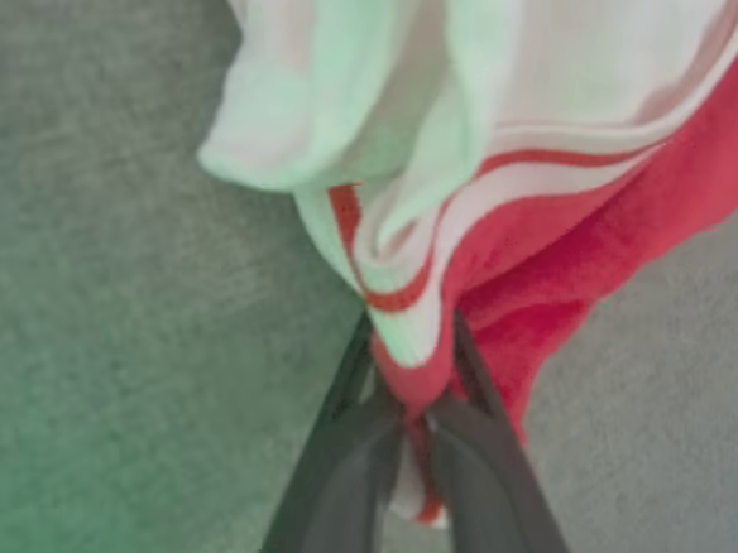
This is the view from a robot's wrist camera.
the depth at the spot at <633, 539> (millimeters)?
168

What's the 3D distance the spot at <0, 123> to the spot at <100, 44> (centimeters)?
1.7

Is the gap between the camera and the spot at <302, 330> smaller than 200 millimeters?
Yep.

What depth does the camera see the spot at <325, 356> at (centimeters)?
11.1

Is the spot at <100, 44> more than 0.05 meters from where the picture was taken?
Yep.

